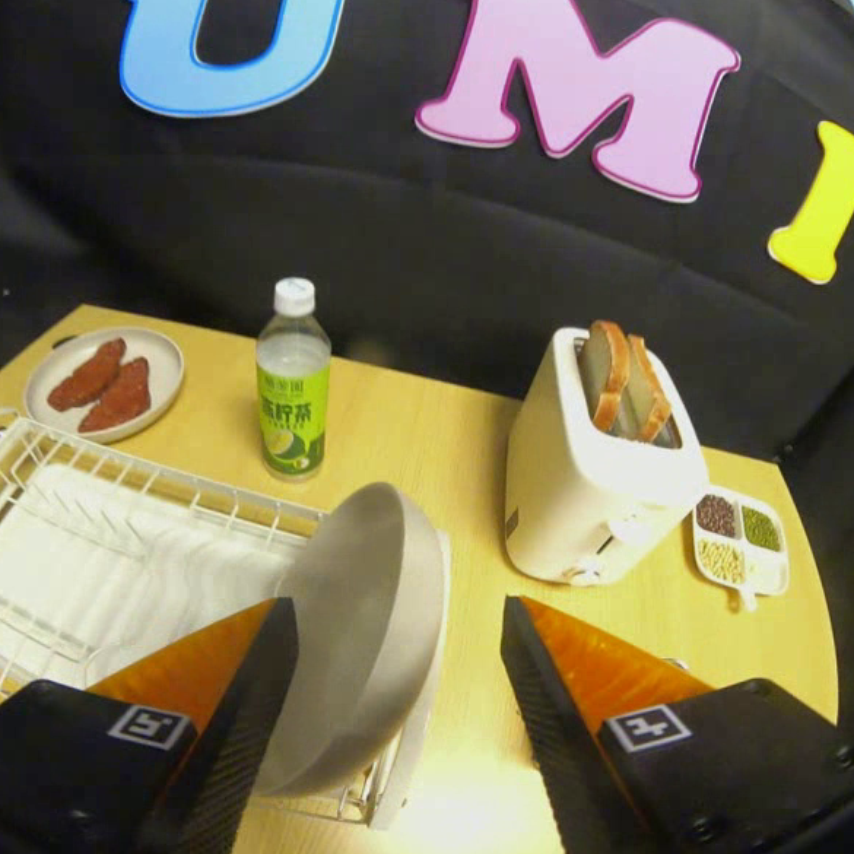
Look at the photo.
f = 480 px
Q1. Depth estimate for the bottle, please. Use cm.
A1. 34.9 centimeters

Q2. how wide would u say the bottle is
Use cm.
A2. 5.6 centimeters

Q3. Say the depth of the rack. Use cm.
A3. 32.4 centimeters

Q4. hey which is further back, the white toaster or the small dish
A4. the small dish

